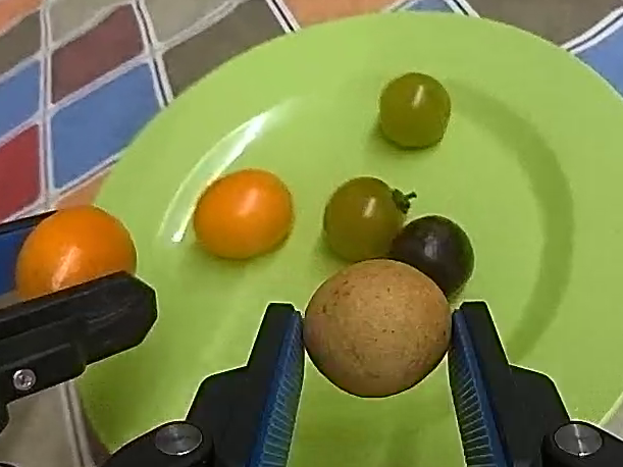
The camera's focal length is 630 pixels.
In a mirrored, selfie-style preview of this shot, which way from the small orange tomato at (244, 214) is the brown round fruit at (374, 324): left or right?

left

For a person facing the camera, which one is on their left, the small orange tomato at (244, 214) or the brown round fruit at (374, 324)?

the brown round fruit

